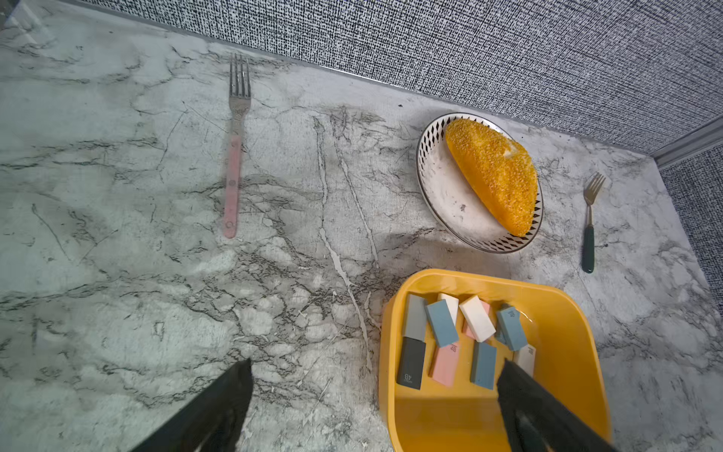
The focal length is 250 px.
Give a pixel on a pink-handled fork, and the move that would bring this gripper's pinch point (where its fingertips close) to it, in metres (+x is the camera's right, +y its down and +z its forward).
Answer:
[233,164], offset (-0.151, -0.119, 0.185)

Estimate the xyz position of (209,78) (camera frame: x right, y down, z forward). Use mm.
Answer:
(-195, -174, 309)

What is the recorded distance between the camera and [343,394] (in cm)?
24.8

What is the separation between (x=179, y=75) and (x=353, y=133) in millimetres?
214

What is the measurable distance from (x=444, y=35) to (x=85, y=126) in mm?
443

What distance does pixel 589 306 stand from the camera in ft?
1.23

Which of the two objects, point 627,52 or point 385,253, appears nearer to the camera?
point 385,253

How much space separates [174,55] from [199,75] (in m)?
0.04

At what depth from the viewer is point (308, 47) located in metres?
0.37

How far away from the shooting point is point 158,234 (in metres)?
0.24

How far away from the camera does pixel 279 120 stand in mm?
319

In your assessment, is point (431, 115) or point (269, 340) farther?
point (431, 115)

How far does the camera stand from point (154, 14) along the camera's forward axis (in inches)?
12.55

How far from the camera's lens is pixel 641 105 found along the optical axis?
1.588ft

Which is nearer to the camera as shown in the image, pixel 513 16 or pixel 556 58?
pixel 513 16

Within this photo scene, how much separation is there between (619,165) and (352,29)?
22.60 inches

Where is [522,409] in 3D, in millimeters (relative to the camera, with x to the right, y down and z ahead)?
(46, 50, 75)

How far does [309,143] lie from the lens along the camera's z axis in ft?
1.05
